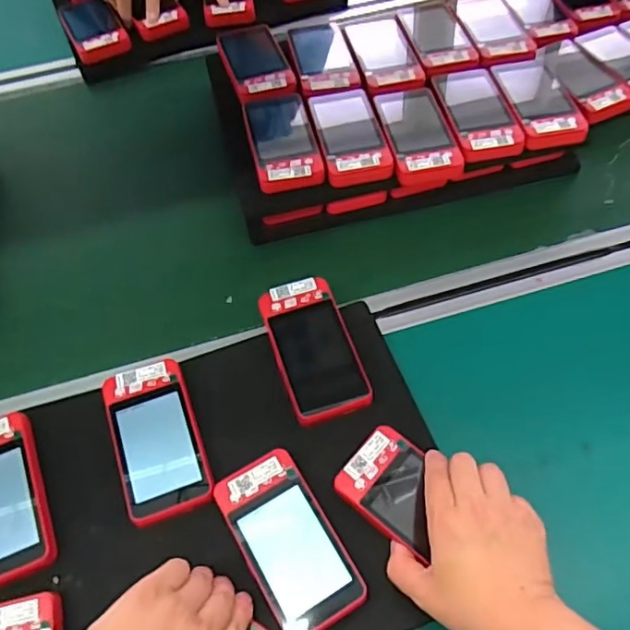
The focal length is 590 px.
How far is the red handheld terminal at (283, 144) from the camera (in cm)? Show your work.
Endpoints: (273, 98), (296, 189)
Physical size: about 9.0 cm
Apparent size = sqrt((296 - 273)^2 + (189 - 98)^2) = 94 px
Distance = focal length * physical size / apparent size = 590 * 9.0 / 94 = 56.5 cm
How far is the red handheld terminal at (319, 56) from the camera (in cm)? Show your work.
Endpoints: (312, 25), (332, 92)
Physical size: about 7.4 cm
Apparent size = sqrt((332 - 312)^2 + (92 - 25)^2) = 70 px
Distance = focal length * physical size / apparent size = 590 * 7.4 / 70 = 62.4 cm
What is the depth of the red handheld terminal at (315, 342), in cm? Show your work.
Endpoints: (288, 282), (339, 416)
Physical size: about 11.9 cm
Apparent size = sqrt((339 - 288)^2 + (416 - 282)^2) = 143 px
Distance = focal length * physical size / apparent size = 590 * 11.9 / 143 = 49.1 cm
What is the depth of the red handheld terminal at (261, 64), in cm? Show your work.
Endpoints: (239, 29), (270, 97)
Physical size: about 8.0 cm
Apparent size = sqrt((270 - 239)^2 + (97 - 29)^2) = 75 px
Distance = focal length * physical size / apparent size = 590 * 8.0 / 75 = 62.9 cm
